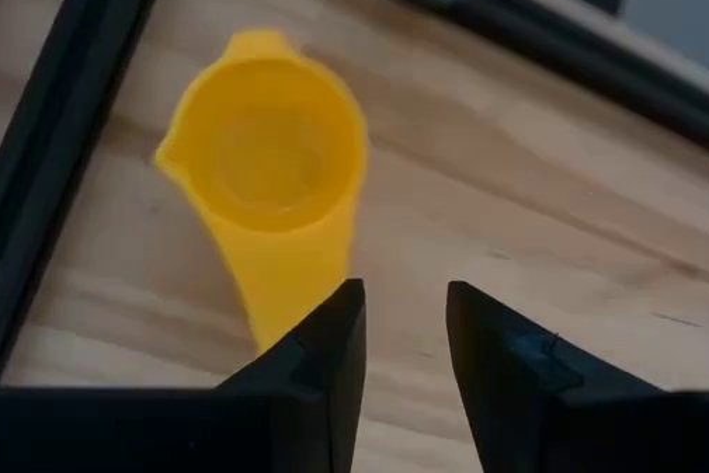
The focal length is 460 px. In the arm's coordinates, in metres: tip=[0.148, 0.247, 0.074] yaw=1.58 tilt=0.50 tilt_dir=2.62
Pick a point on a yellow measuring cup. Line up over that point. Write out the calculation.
Yellow measuring cup: at (260, 152)
Spot straight below the gripper: (338, 286)
Error right in the picture ≈ -0.033 m
Error up in the picture ≈ 0.055 m
Picture right, in the arm's axes = (cos(yaw), sin(yaw)) = (cos(1.58), sin(1.58)) = (-0.009, 1.000)
Picture up, in the arm's axes = (-sin(yaw), cos(yaw)) = (-1.000, -0.009)
Move = error right × picture right + error up × picture up = -0.033 × (-0.009, 1.000) + 0.055 × (-1.000, -0.009) = (-0.055, -0.033) m
New position = tip + move = (0.148, 0.247) + (-0.055, -0.033) = (0.093, 0.214) m
Length of the move = √((-0.055)² + (-0.033)²) = 0.064 m
Already lined up (within 0.02 m)? 0.064 ≥ 0.02, so no
